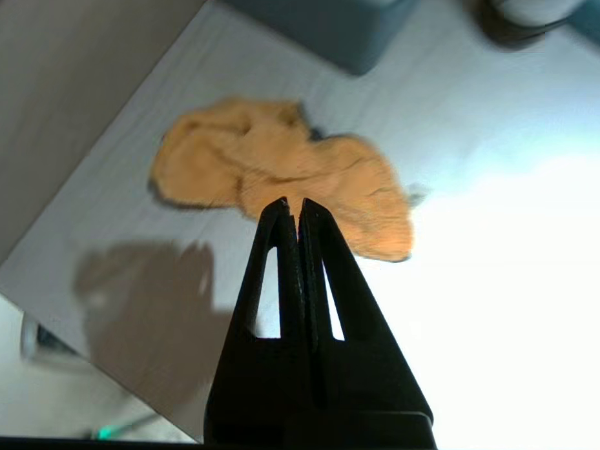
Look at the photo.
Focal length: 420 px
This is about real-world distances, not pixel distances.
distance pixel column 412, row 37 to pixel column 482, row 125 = 4.1 inches
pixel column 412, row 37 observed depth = 15.8 inches
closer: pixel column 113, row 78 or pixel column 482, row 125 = pixel column 113, row 78
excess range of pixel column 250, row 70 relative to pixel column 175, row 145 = 3.0 inches
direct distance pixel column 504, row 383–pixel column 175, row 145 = 12.2 inches
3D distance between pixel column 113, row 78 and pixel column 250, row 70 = 4.7 inches
